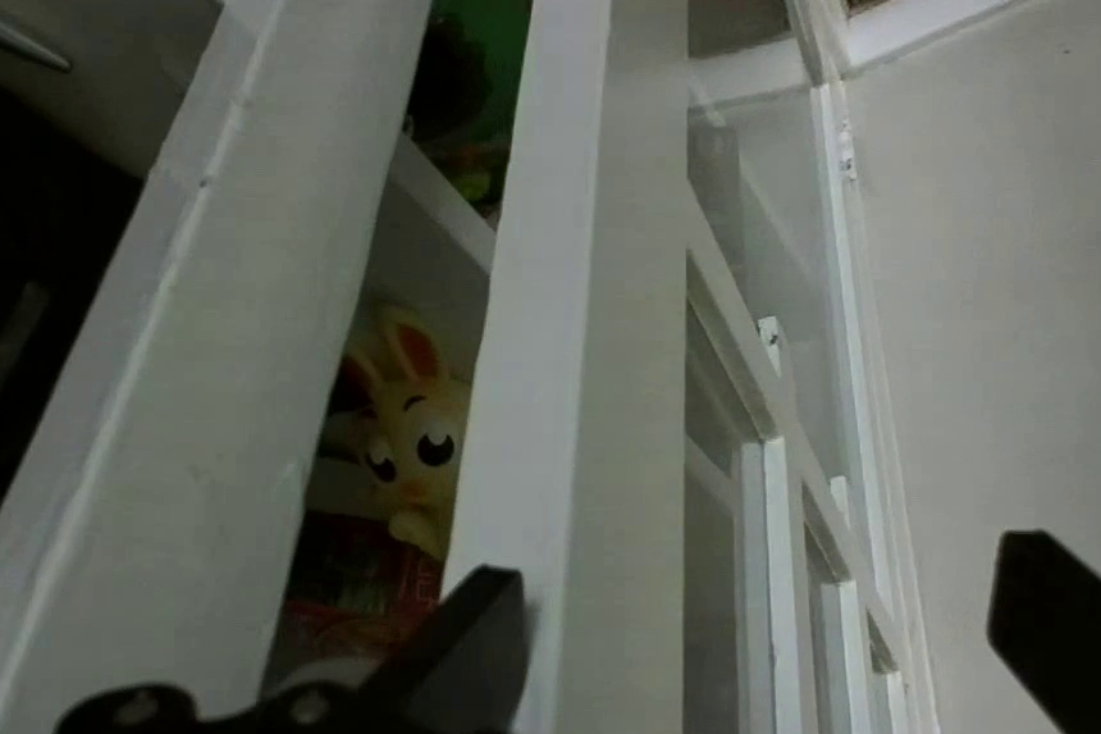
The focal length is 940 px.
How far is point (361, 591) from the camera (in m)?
0.472
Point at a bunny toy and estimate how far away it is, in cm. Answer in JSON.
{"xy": [417, 446], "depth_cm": 35.5}
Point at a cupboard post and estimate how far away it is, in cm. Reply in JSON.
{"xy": [256, 355], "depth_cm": 18.9}
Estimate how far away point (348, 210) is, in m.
0.223
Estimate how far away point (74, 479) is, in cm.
15.5
